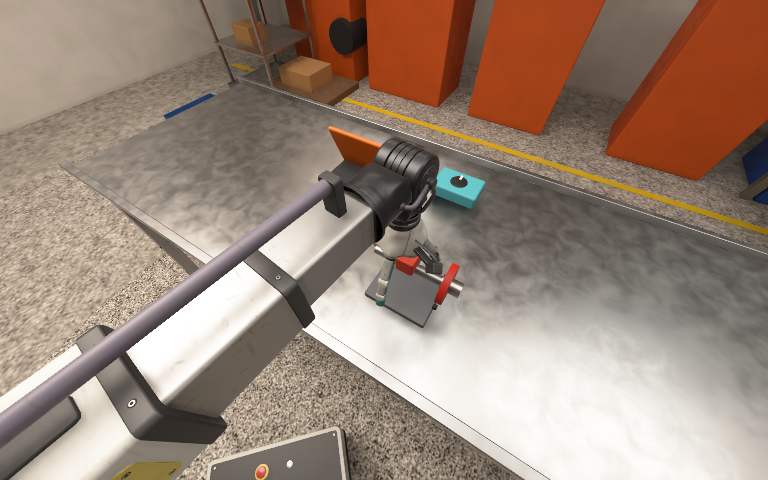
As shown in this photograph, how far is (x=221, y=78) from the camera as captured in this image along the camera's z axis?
3.521 metres

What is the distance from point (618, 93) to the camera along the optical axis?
10.316 feet

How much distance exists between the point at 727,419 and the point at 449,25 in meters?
2.956

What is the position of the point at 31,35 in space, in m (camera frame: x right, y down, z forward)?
(-3.357, -1.948, 2.669)

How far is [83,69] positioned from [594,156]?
5.312 metres

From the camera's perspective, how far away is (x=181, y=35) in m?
3.654

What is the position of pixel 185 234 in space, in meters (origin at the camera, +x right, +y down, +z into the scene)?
(-0.650, -0.018, 0.918)

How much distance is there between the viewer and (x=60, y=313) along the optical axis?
163.5cm

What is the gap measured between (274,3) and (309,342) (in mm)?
5463

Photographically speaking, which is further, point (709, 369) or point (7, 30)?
point (7, 30)

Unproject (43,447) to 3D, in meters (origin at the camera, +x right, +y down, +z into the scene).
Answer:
(-0.192, 0.117, 0.158)

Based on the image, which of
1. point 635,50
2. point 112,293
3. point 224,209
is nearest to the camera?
point 224,209

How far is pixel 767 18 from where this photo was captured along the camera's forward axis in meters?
1.636

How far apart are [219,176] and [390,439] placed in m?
1.345

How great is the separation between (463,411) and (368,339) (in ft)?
0.869

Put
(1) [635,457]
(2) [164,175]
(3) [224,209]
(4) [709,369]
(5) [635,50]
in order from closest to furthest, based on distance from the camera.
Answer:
(1) [635,457] → (4) [709,369] → (3) [224,209] → (2) [164,175] → (5) [635,50]

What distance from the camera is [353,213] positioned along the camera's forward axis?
0.959 ft

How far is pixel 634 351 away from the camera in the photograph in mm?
692

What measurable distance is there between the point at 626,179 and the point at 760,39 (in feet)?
3.260

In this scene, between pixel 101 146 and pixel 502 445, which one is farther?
pixel 101 146

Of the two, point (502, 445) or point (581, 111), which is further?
point (581, 111)

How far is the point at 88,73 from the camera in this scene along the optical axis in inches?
121.56

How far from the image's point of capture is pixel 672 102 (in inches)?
82.03
